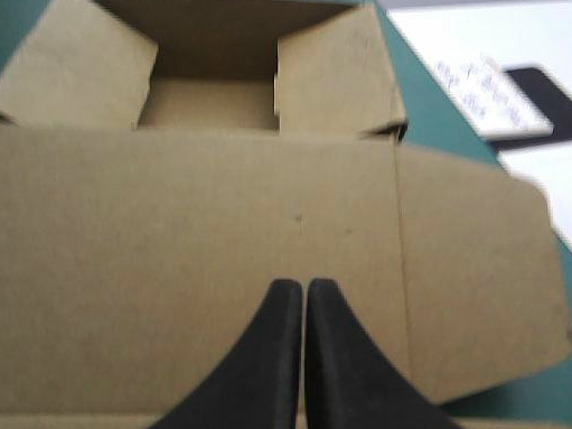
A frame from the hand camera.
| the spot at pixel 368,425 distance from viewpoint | 7.0 centimetres. |
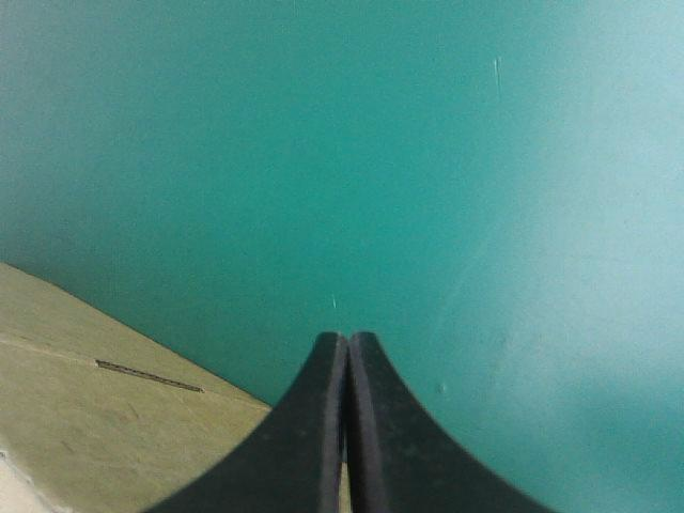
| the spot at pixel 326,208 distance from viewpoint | 32.1 centimetres. |
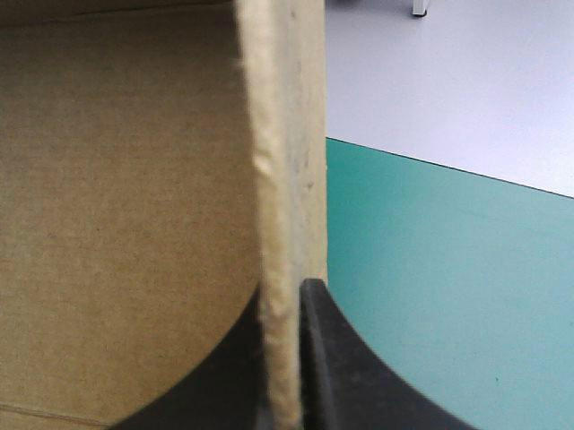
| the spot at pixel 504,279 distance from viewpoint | 44.9 centimetres. |
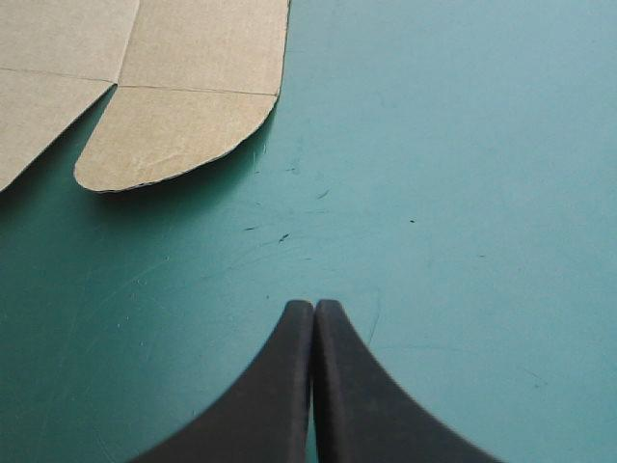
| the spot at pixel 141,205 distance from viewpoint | 24.9 centimetres. |
